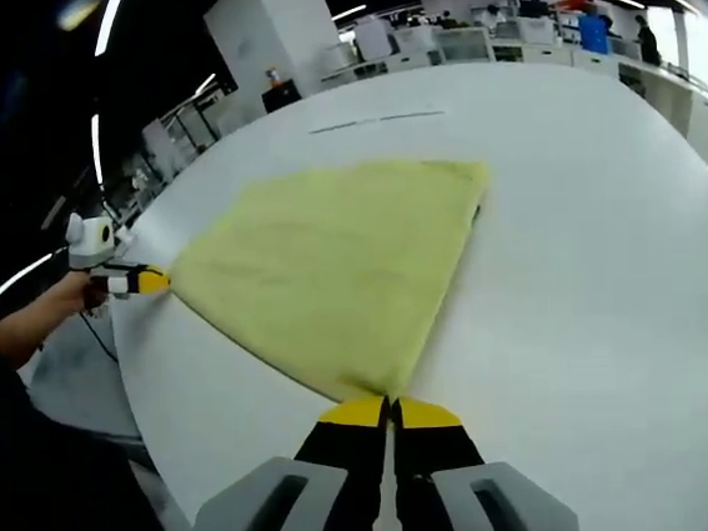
camera range to the spot at pixel x=498, y=159: 21.6 centimetres
which nearer the spot at pixel x=241, y=101 or the spot at pixel x=547, y=417: the spot at pixel x=547, y=417
the spot at pixel x=407, y=156 ↔ the spot at pixel x=456, y=346 distance: 22.4 centimetres
the spot at pixel x=407, y=156 camera distance: 27.5 centimetres
front-most of the spot at pixel x=456, y=346, the spot at pixel x=191, y=248: the spot at pixel x=456, y=346
the spot at pixel x=596, y=359 observed depth: 8.3 centimetres
